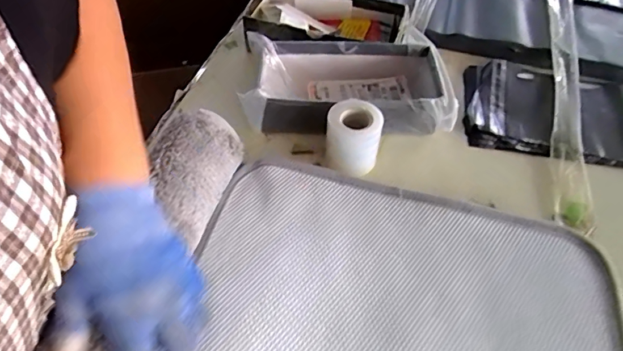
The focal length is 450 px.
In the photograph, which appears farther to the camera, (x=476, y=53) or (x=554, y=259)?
(x=476, y=53)

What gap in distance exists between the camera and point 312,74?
1.932ft

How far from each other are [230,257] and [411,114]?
0.825ft

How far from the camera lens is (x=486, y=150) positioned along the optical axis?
1.743 ft

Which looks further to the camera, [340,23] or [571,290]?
[340,23]

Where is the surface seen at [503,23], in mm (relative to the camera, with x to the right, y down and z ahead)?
(271, -214, 631)

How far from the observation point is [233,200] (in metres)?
0.463

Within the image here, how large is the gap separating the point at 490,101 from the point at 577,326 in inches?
11.40

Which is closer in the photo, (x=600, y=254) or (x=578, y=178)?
(x=600, y=254)

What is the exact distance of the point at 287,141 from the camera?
55.0 cm

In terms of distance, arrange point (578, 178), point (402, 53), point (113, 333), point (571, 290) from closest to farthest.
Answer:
1. point (113, 333)
2. point (571, 290)
3. point (578, 178)
4. point (402, 53)

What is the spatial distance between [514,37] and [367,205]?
1.101ft

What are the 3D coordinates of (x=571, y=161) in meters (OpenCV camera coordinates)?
(0.289, -0.015, 0.498)

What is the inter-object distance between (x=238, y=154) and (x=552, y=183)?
33.9 cm

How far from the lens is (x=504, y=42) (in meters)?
0.614

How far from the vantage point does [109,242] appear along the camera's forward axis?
31.3 cm

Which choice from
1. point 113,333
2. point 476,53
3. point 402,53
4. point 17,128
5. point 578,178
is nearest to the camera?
point 17,128

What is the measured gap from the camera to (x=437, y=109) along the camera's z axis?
486 mm

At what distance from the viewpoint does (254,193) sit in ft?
1.538

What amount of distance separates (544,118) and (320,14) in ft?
1.147

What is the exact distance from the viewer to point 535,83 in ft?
1.953

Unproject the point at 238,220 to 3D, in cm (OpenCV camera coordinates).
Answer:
(-7.3, 4.5, 45.1)

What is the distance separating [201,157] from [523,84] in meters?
0.439
